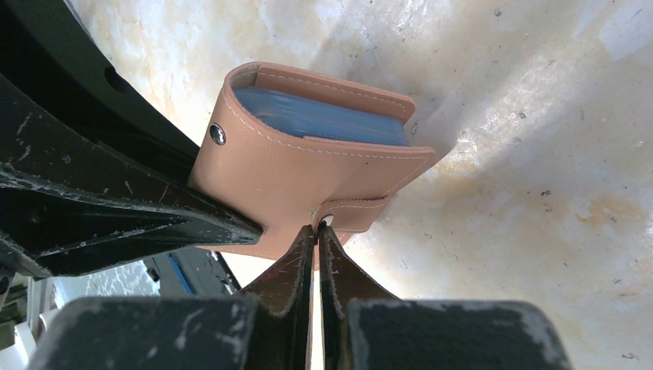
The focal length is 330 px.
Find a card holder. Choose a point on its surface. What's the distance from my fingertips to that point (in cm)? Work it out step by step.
Where the fingertips would meet: at (317, 233), depth ≈ 14.9 cm
Card holder: at (293, 180), depth ≈ 11.1 cm
Forward = object depth - fingertip depth = 11.1 - 14.9 = -3.8 cm
Right of the fingertips ≈ -0.7 cm
Down from the fingertips ≈ -2.3 cm
Distance = sqrt(forward^2 + right^2 + down^2) = sqrt((-3.8)^2 + (-0.7)^2 + (-2.3)^2) = 4.5 cm
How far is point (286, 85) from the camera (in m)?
0.102
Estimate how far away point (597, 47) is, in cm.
10.0
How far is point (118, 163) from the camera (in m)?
0.098
